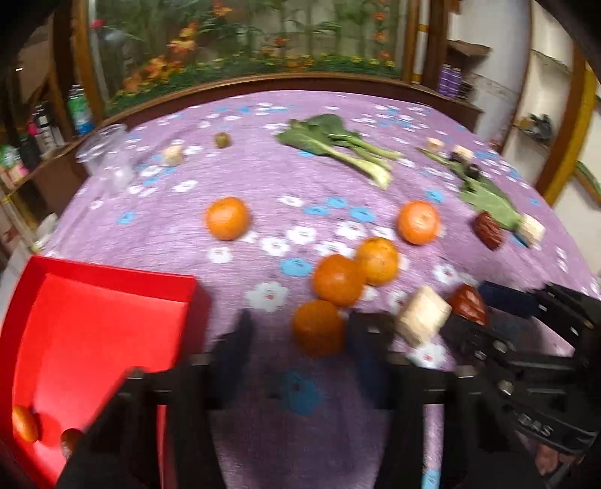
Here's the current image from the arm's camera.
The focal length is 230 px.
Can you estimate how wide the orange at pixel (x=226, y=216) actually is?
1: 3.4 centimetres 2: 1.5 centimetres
1
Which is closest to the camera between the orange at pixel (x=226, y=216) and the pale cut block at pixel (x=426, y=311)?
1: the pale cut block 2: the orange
1
